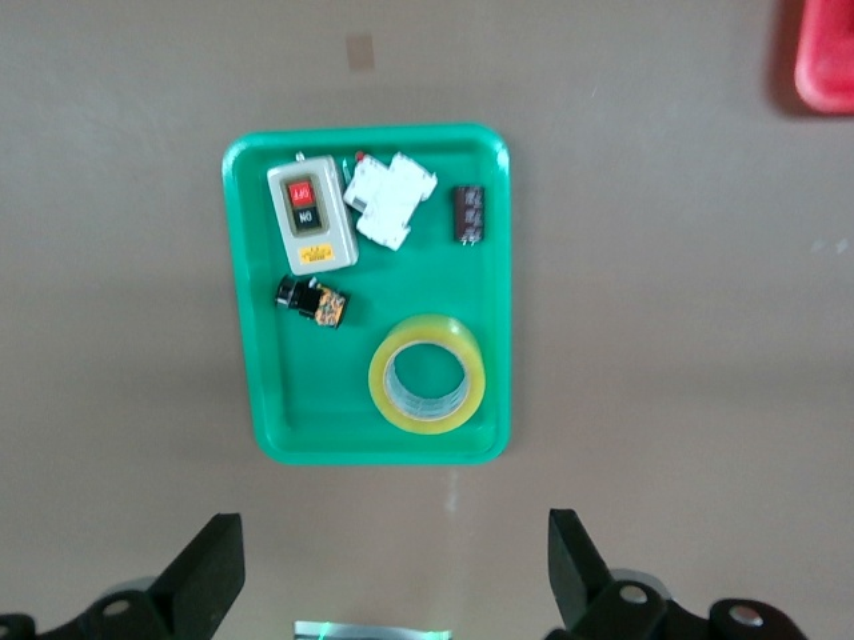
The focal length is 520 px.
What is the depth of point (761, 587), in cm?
58.7
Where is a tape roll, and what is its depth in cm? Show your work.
Pixel: (431, 416)
Opposite edges: (368, 374), (485, 374)
Size in pixels = 485 − 368 = 117 px
Real size ≈ 11.0 cm
Depth = focal length × real size ÷ size in pixels = 520 × 11.0 ÷ 117 = 48.9 cm
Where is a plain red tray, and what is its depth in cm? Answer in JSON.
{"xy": [825, 50], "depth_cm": 44.6}
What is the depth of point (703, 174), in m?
0.478
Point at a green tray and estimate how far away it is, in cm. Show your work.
Pixel: (315, 416)
Opposite edges: (366, 128), (366, 463)
Size in pixels = 463 − 128 = 335 px
Real size ≈ 33.1 cm
Depth = focal length × real size ÷ size in pixels = 520 × 33.1 ÷ 335 = 51.4 cm
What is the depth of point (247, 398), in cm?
56.1
